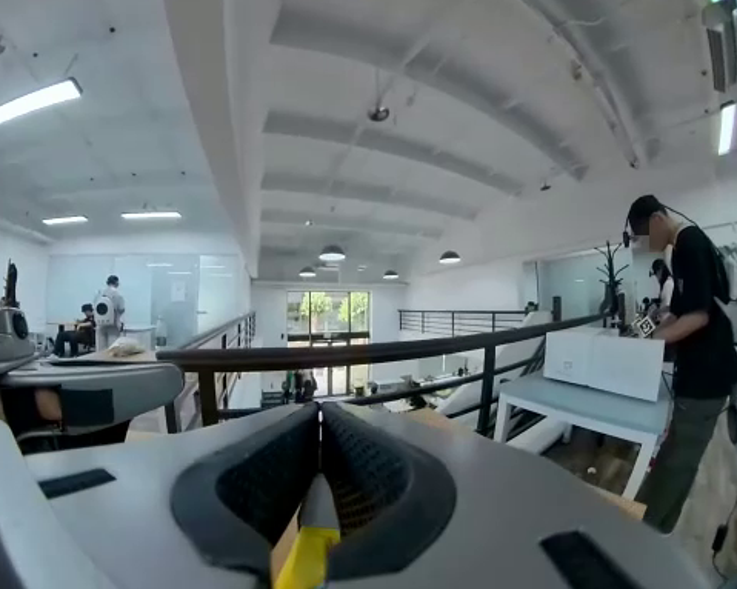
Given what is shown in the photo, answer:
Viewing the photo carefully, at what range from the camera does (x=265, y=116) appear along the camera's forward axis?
2.34 meters

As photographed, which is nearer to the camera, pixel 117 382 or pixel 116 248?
pixel 117 382

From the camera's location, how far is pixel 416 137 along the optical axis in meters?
3.08

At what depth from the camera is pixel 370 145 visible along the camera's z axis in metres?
3.05

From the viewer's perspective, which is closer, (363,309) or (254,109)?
(254,109)

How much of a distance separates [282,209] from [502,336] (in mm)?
5041

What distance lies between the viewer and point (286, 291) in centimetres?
639.0

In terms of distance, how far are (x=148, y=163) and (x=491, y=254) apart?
724.4cm

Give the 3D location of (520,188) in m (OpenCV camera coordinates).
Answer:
(3.365, -2.246, 4.499)

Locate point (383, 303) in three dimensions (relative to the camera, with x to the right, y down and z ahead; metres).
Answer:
(0.496, 0.293, 7.454)

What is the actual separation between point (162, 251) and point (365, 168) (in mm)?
4587

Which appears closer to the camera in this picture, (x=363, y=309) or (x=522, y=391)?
(x=522, y=391)

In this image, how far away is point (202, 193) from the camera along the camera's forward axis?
3.75 m

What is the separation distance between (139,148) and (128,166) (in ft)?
2.28

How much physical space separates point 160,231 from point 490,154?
6.63 metres

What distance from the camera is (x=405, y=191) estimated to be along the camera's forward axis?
4.71 m

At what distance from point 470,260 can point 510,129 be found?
3.63 metres

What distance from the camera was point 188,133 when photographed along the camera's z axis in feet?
7.23

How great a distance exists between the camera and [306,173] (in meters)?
3.78

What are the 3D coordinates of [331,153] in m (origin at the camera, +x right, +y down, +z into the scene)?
(-0.517, -2.235, 3.297)

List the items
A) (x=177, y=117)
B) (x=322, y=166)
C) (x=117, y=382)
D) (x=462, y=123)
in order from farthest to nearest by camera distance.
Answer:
(x=322, y=166) → (x=462, y=123) → (x=177, y=117) → (x=117, y=382)

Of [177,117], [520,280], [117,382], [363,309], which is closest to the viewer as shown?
[117,382]

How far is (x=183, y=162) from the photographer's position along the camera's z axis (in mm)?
2756
